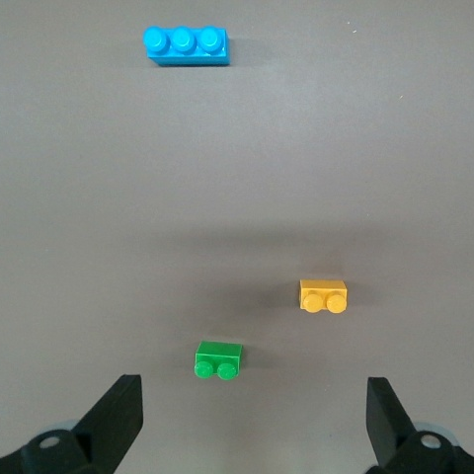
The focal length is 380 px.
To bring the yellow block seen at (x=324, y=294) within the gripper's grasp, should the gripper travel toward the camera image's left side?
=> no
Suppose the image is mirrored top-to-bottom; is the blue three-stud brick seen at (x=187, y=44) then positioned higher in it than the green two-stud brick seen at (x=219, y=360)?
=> no
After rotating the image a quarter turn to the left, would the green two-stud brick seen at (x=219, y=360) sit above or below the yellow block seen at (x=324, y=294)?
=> below
